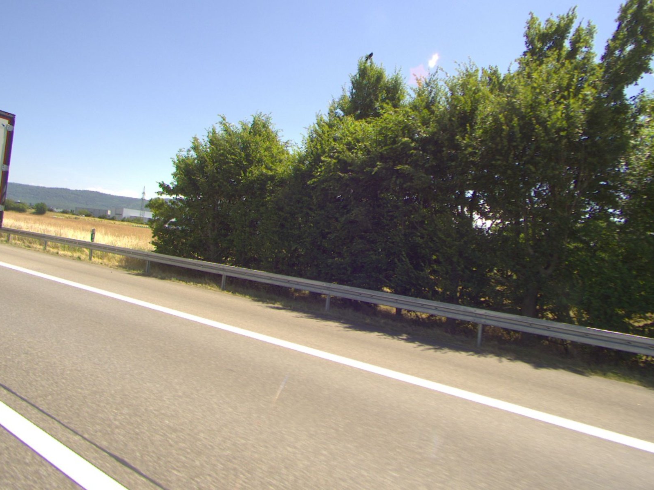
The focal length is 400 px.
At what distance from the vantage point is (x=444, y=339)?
352 inches

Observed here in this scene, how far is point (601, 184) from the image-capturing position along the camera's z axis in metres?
10.4

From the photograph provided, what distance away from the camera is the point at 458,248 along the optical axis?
10.9 metres

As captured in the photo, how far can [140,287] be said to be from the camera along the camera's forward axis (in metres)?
11.0

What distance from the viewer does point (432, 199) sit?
37.3ft

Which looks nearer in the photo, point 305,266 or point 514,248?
point 514,248

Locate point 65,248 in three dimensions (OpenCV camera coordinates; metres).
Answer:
(-13.89, 0.18, 21.67)

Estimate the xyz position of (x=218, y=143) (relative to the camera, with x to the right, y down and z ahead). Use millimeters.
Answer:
(-4165, -3782, 15743)

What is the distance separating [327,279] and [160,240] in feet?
26.4

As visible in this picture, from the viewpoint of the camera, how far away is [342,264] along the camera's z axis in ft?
42.3

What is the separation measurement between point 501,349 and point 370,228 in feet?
16.2

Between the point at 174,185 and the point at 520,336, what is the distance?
13.7m

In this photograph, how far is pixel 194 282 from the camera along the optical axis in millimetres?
14380

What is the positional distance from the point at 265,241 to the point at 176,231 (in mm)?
5388

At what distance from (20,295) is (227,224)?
9.49 metres

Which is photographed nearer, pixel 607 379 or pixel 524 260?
pixel 607 379

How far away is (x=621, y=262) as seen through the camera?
10.8 metres

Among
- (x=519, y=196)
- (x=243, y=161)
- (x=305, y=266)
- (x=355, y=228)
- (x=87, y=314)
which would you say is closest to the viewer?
(x=87, y=314)

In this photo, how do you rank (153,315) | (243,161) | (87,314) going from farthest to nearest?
(243,161) → (153,315) → (87,314)

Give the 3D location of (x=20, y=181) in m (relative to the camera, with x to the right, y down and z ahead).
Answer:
(-7.79, -1.56, 10.44)

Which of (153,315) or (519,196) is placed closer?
(153,315)

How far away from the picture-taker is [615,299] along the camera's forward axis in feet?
28.9

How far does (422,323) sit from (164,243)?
11.3 meters
